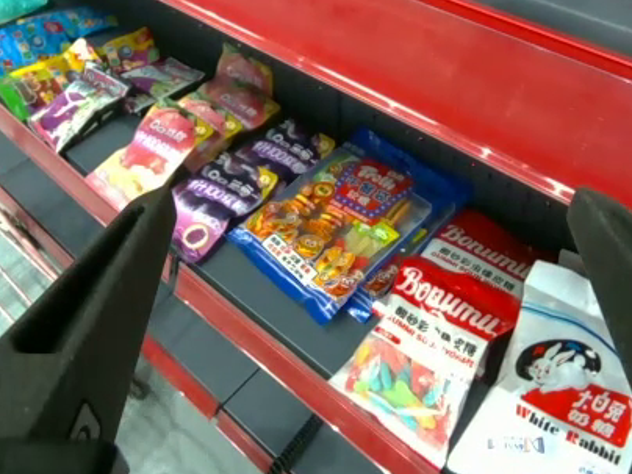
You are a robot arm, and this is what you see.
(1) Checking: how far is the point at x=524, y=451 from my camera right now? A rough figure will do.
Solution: 449 mm
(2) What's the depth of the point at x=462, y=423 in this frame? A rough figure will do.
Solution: 481 mm
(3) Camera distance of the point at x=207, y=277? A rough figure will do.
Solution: 609 mm
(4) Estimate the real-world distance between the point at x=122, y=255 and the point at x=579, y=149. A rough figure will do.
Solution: 122 mm
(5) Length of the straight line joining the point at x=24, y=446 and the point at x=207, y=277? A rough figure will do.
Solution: 549 mm
